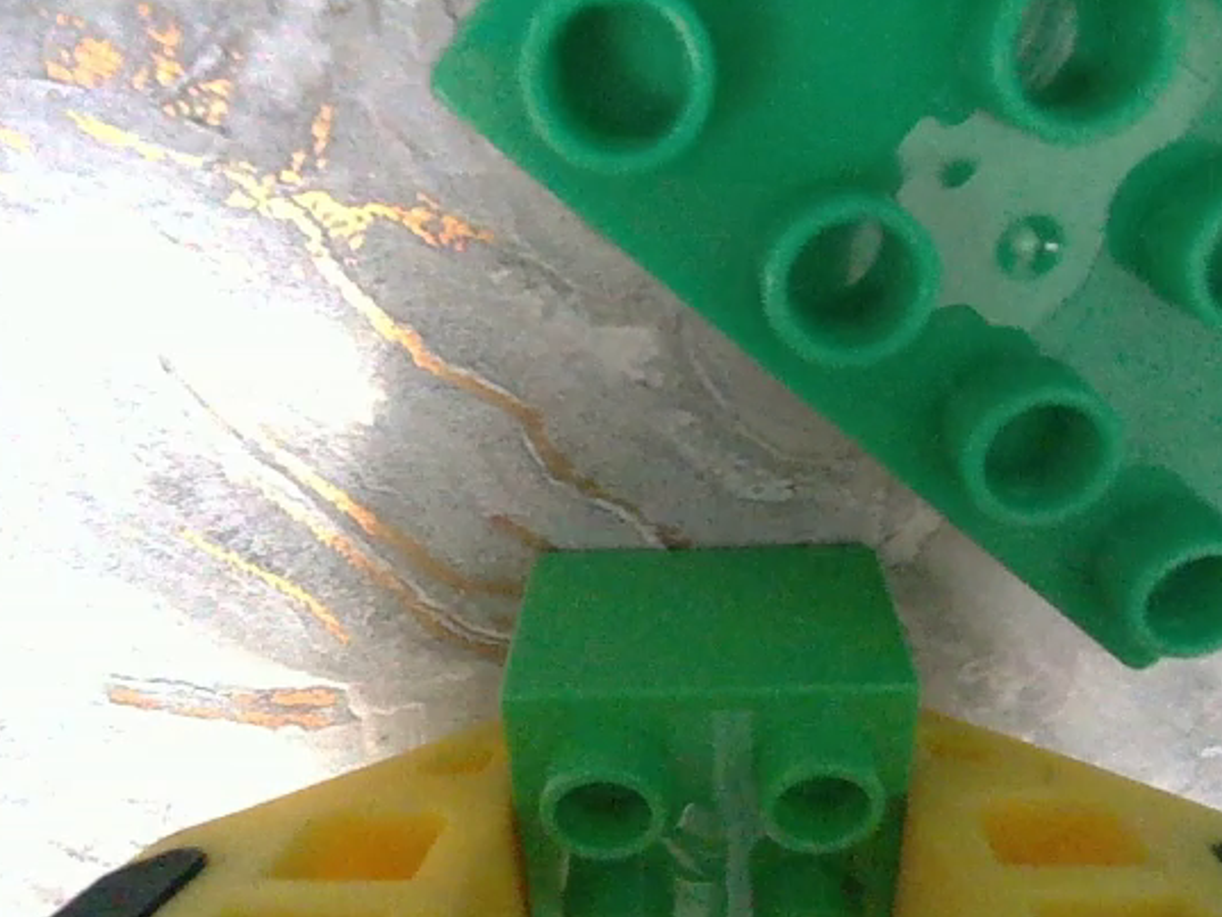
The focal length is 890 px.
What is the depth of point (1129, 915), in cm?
5.8
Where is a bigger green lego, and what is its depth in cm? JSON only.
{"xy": [938, 130], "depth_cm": 4.8}
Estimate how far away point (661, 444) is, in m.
0.078
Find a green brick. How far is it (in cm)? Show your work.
Location: (711, 701)
Opposite edges: (510, 754), (909, 754)
Span in the image = 909 - 510 = 399 px
Physical span ≈ 3.2 cm
Distance from the camera = focal length · physical span / span in the image = 890 · 3.2 / 399 = 7.1 cm
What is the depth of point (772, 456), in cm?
7.8
